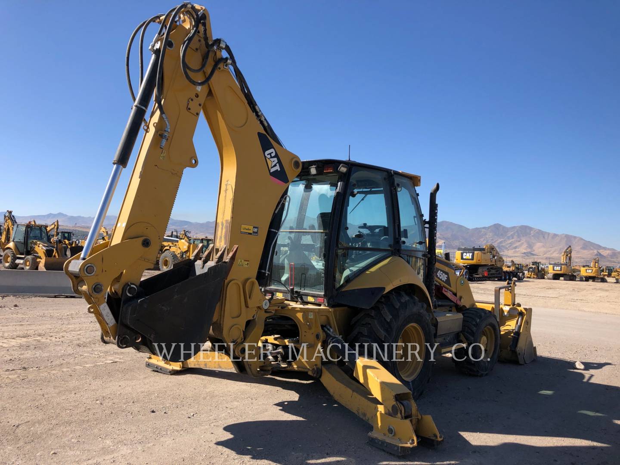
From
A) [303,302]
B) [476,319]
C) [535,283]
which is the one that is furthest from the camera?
[535,283]

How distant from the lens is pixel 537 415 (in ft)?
16.1

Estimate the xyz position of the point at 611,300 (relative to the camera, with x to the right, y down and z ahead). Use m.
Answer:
(15.37, 3.48, 22.73)

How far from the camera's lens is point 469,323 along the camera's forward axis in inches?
262

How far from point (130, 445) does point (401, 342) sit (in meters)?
3.06

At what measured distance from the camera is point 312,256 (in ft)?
16.5

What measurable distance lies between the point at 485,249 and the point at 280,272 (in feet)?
110

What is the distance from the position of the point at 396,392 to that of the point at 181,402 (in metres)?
2.32

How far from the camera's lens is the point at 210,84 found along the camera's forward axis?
384cm

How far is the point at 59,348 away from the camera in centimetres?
686

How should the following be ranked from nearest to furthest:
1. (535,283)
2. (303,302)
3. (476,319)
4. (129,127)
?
(129,127) → (303,302) → (476,319) → (535,283)

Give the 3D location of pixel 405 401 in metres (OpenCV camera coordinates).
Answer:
(0.83, 1.47, 3.87)

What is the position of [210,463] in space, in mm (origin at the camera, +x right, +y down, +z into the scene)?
(-756, 1755, 3379)

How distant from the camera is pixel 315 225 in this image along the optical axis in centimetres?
513

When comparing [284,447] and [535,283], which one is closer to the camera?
[284,447]

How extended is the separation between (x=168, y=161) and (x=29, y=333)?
6.15 metres

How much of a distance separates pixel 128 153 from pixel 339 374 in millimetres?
2834

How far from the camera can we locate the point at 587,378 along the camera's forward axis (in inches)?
260

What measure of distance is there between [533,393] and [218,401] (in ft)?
13.2

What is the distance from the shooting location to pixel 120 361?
6262 millimetres

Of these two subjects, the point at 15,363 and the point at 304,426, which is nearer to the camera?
the point at 304,426

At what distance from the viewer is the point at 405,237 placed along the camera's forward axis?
18.8 feet

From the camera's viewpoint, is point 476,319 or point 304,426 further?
point 476,319
